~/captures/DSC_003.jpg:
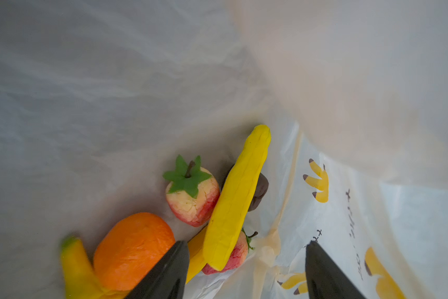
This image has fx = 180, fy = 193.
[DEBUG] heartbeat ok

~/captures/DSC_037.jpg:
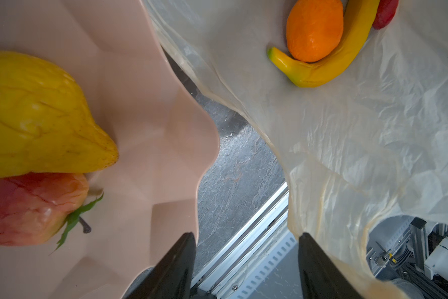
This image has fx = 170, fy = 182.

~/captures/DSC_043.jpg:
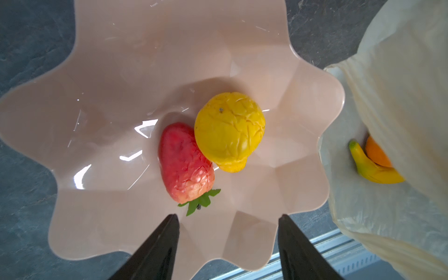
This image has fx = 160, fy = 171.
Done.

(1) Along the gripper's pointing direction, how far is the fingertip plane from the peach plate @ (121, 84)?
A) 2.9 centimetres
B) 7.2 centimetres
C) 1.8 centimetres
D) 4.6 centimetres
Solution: B
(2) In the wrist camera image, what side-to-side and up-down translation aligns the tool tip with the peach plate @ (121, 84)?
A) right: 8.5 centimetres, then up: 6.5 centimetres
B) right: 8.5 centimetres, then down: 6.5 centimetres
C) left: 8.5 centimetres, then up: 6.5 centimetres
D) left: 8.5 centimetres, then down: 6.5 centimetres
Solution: C
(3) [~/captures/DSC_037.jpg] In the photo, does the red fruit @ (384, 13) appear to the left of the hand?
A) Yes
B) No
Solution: B
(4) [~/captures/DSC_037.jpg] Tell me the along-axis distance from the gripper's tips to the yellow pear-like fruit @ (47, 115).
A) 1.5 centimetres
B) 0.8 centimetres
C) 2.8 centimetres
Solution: C
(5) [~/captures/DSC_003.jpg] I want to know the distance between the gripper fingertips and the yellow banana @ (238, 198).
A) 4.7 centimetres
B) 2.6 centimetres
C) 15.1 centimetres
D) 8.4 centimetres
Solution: D
